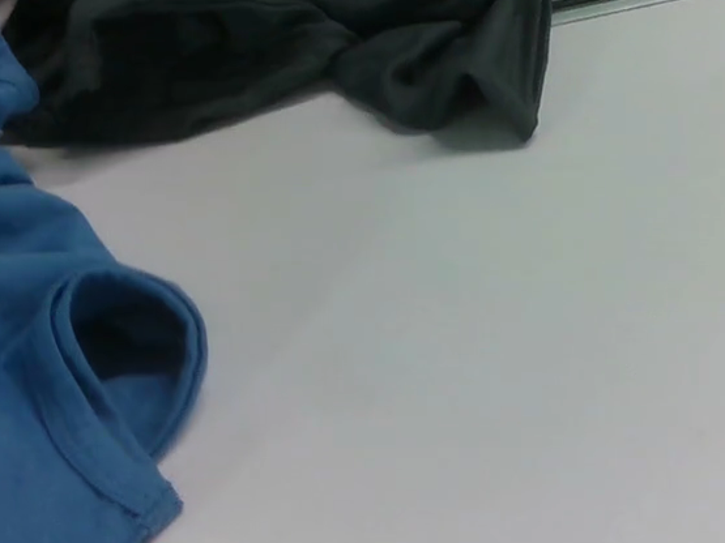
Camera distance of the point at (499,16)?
49.9 centimeters.
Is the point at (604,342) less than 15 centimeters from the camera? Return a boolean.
False
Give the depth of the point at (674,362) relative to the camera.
34.3 centimeters.
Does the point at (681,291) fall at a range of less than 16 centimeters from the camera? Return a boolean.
False
